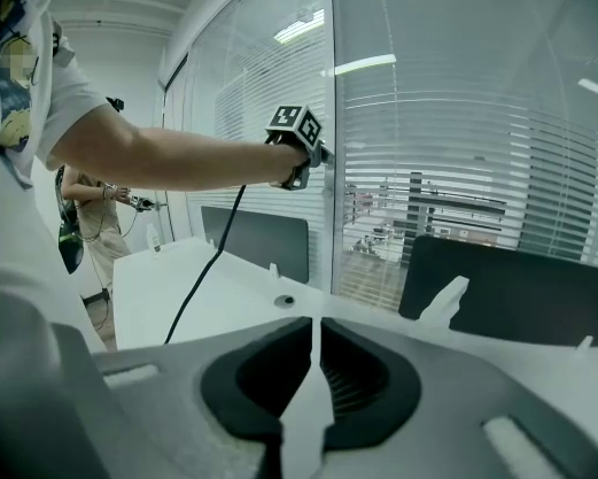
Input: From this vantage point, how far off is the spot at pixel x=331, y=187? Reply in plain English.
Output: Around 504 mm.
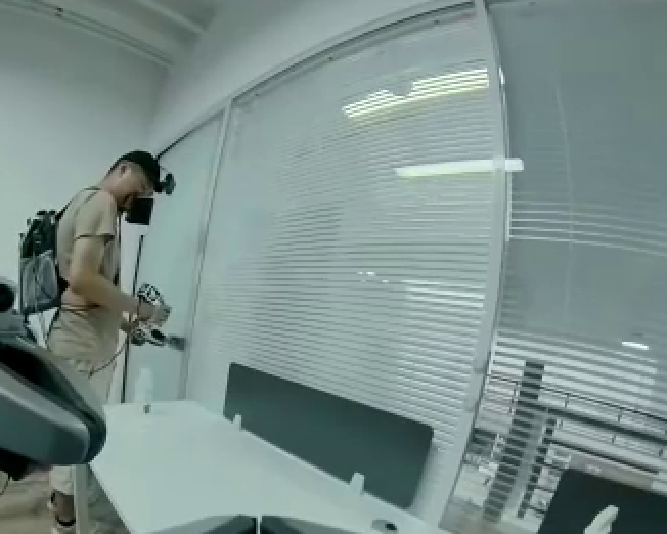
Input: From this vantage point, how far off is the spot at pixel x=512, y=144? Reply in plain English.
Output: Around 864 mm.
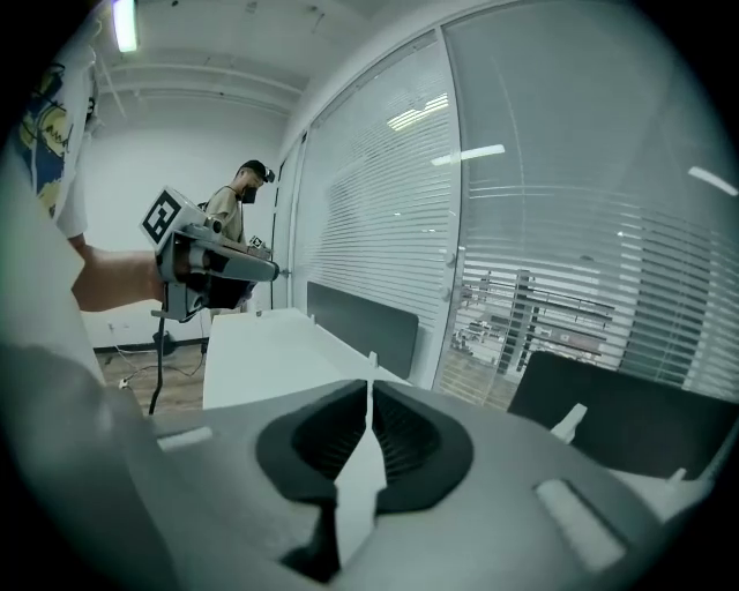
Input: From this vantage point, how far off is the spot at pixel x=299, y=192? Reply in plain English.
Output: Around 1351 mm.
